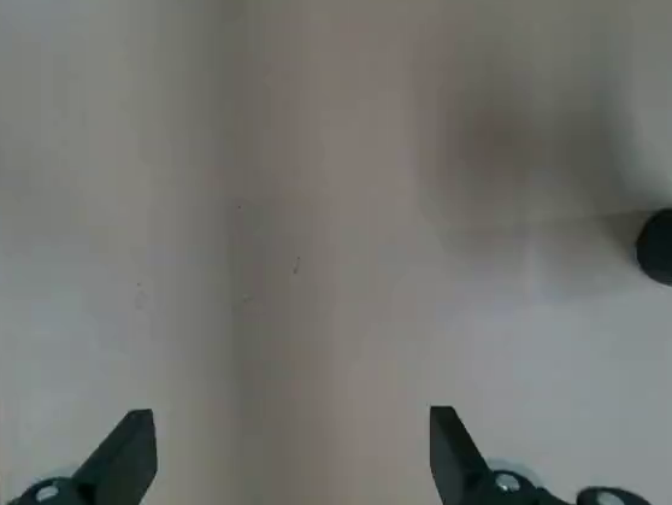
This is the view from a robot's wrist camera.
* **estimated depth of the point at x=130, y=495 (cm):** 12
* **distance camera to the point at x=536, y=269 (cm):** 56
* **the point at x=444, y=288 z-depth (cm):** 56
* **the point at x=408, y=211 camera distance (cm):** 55
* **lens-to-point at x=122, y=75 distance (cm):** 53
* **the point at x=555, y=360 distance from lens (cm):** 58
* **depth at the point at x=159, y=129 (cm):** 54
